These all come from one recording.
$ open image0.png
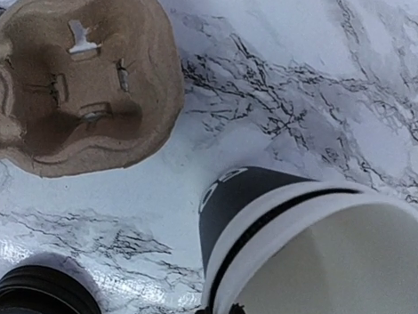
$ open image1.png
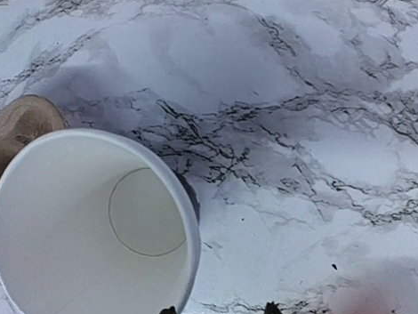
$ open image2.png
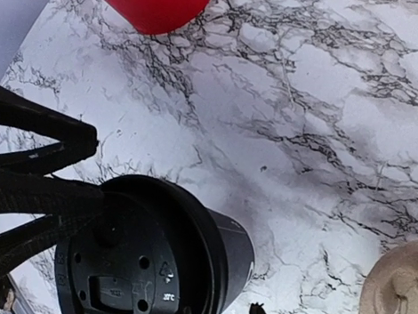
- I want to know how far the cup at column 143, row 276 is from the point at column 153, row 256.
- about 0.9 centimeters
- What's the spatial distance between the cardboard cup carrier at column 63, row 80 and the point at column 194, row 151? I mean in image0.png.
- about 9.8 centimeters
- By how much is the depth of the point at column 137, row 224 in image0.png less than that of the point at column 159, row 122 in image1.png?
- 3.2 centimeters
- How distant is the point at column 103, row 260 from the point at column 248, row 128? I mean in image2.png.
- about 15.6 centimeters
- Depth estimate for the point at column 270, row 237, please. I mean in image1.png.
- about 21.9 centimeters
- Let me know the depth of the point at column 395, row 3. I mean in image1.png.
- about 21.8 centimeters
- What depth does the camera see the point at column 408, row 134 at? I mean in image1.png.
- about 21.3 centimeters
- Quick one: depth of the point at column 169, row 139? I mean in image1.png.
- about 22.9 centimeters
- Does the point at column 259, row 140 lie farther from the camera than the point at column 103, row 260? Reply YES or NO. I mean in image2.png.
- YES
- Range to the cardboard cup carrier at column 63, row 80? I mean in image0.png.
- about 17.7 centimeters
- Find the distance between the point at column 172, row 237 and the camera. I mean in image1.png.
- about 21.0 centimeters
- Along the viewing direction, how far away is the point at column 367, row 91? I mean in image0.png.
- about 23.0 centimeters
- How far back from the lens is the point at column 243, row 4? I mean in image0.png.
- about 20.3 centimeters
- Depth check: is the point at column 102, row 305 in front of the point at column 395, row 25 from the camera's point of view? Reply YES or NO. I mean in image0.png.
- YES
